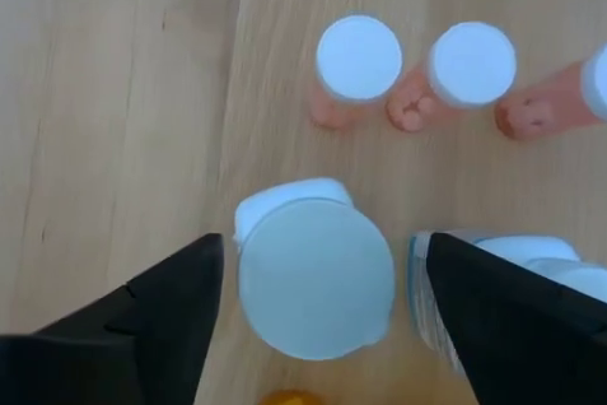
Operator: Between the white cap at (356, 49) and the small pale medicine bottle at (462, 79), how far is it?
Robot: 3.4 centimetres
